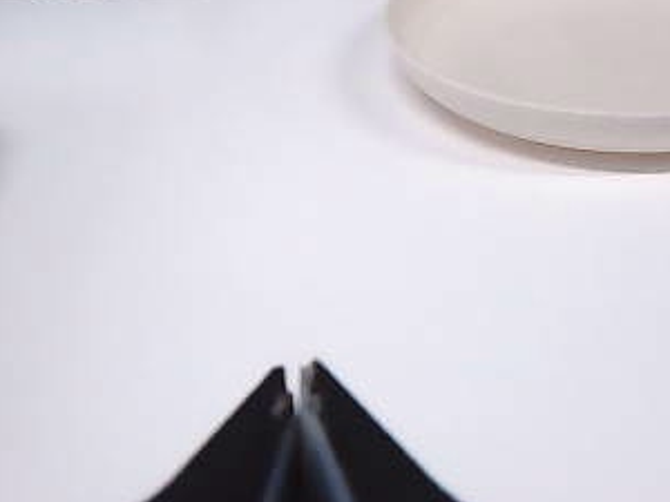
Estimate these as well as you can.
Question: The surface at (329, 168) — depth? A rough figure will do.
Answer: 39cm

Question: Give me the direct distance from the surface at (436, 342) to the surface at (329, 168). A rough figure will do.
Answer: 11cm

Question: the camera and the surface at (463, 478) more than 40cm apart? Yes or no?
Answer: no

Question: Which is the closer of the two, the surface at (224, 494) or the surface at (436, 342)?
Answer: the surface at (224, 494)

Question: Where along the depth axis is the surface at (608, 387), counting from the camera? A rough figure will do.
Answer: 28cm

Question: Can you tell how far the surface at (184, 18) is from the camera? A rough figure will do.
Answer: 52cm

Question: Let me know the depth of the surface at (418, 18). A rough figure will do.
Answer: 45cm

Question: Kindly provide the distance between the surface at (224, 494) and the surface at (608, 387). A rough figure will do.
Answer: 20cm

